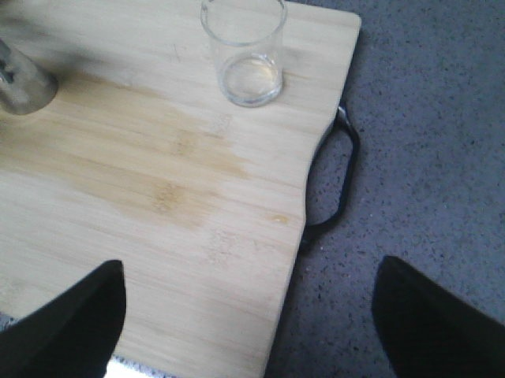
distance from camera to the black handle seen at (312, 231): 22 cm.
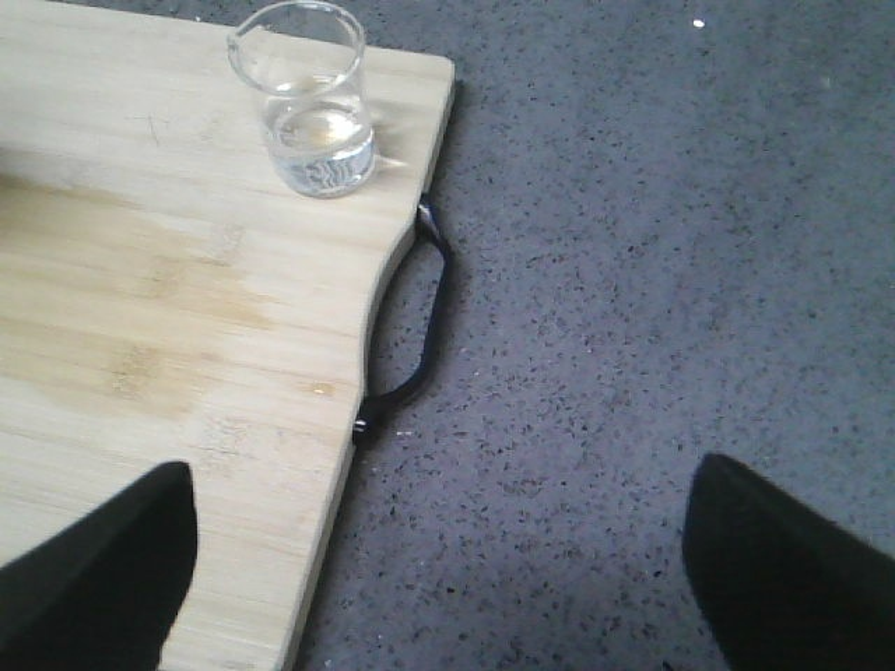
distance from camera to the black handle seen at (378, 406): 25 cm.
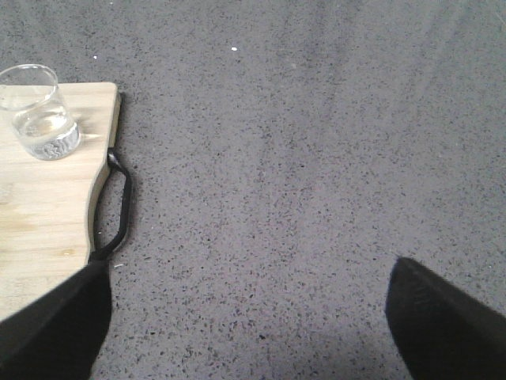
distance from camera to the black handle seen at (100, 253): 28 cm.
